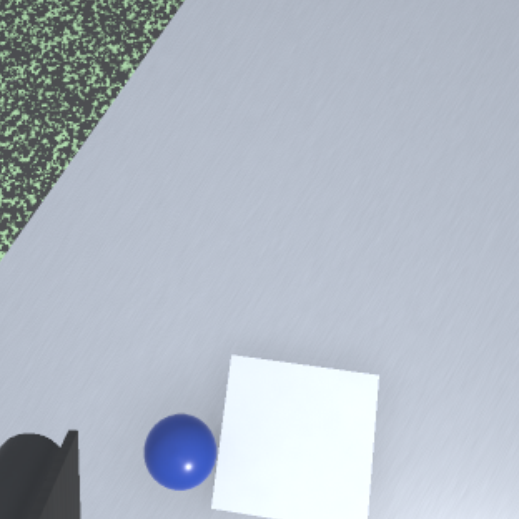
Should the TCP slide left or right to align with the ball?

Looks like left.

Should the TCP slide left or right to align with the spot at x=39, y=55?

Looks like left.

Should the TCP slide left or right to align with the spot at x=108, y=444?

Looks like left.

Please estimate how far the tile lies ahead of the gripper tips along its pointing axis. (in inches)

Looks like 8.6 in.

